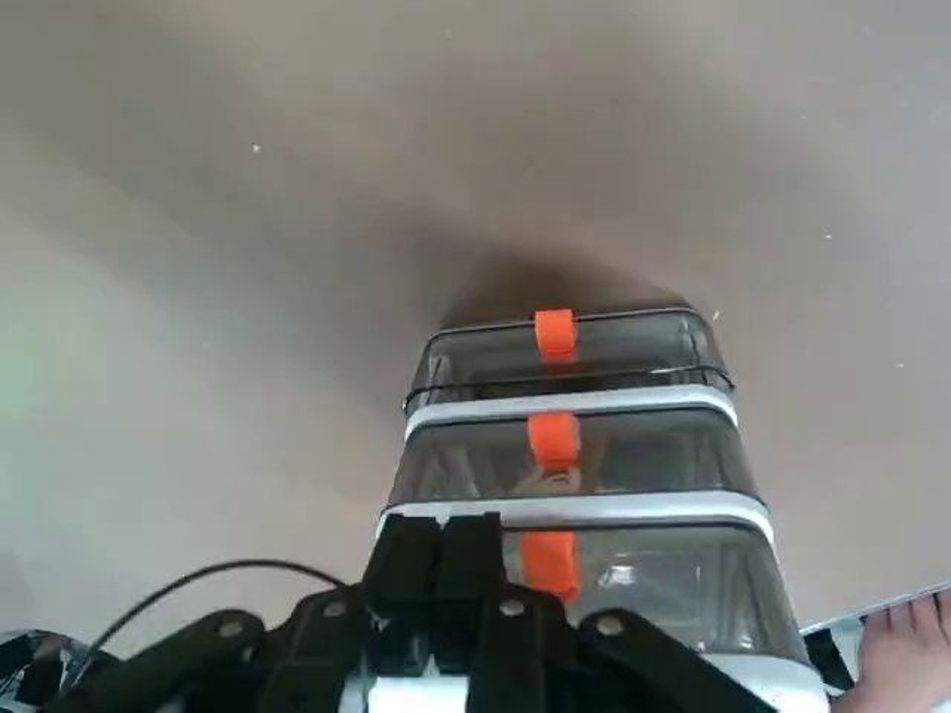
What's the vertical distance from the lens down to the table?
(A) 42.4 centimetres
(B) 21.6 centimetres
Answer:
B
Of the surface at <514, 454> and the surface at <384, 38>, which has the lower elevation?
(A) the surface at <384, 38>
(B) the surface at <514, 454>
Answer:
A
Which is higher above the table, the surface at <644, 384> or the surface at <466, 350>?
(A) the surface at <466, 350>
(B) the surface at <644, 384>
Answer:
B
